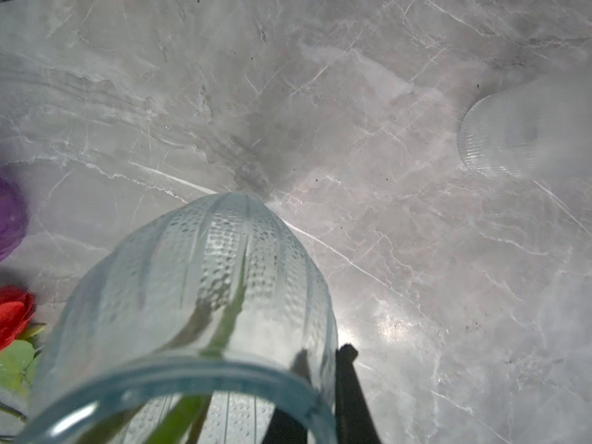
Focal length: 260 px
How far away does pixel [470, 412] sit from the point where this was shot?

32.3 centimeters

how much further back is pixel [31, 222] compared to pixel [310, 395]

25.3 centimeters

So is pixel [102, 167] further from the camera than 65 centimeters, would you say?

no

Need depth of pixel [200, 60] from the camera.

28.5 centimeters

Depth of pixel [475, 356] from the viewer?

31.1 centimeters

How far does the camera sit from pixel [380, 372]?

32.4 centimeters

